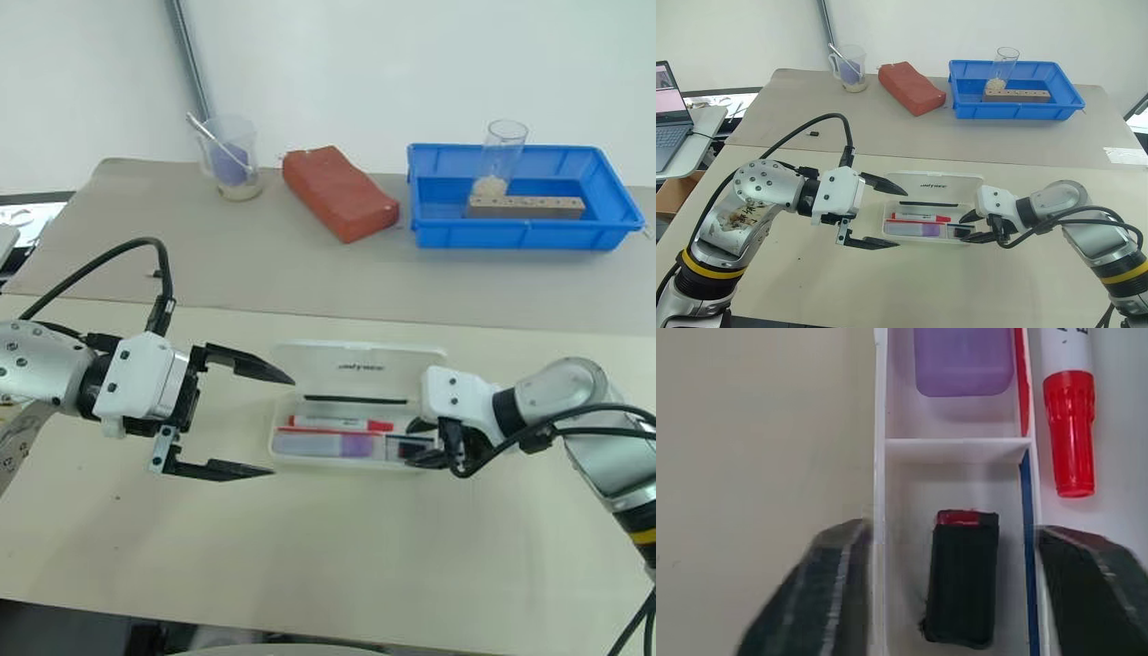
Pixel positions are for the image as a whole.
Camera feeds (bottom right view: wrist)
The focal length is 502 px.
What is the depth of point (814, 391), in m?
0.141
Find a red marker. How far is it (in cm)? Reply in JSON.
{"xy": [1063, 372], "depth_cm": 12.8}
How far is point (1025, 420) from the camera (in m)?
0.131
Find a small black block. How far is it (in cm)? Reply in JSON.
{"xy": [962, 576], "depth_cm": 11.5}
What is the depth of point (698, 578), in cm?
12.8
